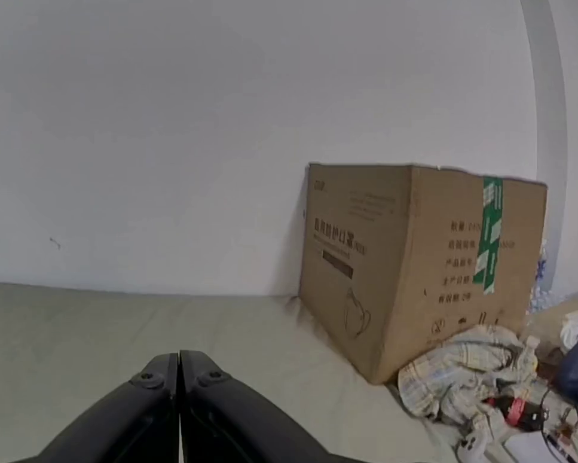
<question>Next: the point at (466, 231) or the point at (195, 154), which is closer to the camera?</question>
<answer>the point at (466, 231)</answer>
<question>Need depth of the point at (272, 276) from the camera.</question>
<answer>127 centimetres</answer>
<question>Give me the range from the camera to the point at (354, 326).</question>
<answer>87 centimetres</answer>
